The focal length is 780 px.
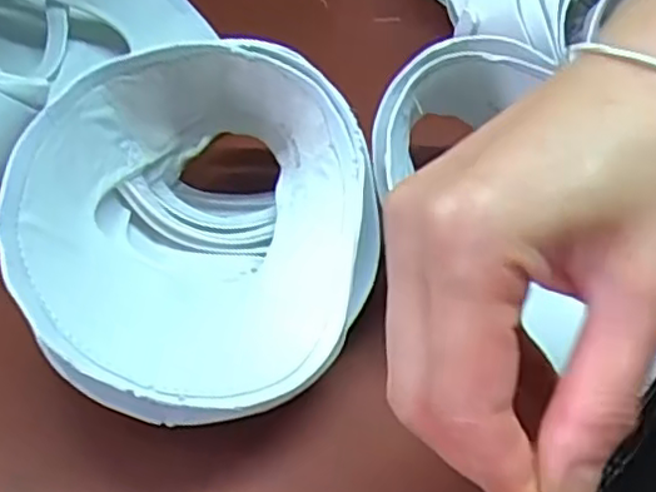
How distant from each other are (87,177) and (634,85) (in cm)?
21.8

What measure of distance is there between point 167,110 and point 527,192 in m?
0.229

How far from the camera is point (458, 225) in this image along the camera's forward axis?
0.531 ft

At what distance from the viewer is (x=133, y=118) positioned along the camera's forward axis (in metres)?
0.340

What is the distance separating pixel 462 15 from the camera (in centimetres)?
47.4

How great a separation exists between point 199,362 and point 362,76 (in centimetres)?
43.8

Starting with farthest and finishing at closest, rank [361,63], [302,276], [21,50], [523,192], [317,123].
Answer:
[361,63] > [21,50] > [317,123] > [302,276] > [523,192]

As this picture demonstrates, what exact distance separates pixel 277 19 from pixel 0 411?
457 mm

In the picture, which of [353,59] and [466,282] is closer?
[466,282]

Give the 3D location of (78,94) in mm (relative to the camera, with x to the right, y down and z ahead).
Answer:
(-99, -60, 317)

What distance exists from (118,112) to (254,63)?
0.062m

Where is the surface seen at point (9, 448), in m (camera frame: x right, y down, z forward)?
(-0.112, 0.071, 0.284)

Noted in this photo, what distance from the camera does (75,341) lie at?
0.824 ft

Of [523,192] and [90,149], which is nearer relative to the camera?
[523,192]

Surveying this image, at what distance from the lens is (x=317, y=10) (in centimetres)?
63.3

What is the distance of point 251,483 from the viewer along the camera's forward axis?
0.275 m

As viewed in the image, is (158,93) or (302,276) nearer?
(302,276)

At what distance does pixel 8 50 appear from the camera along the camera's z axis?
0.507 metres

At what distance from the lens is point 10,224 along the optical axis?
0.879 ft

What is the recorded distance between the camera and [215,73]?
1.163ft

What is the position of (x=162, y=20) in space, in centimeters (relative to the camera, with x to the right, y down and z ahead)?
(-10.2, -14.0, 49.2)

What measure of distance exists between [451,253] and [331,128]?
0.607 ft

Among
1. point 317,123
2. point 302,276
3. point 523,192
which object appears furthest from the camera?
point 317,123
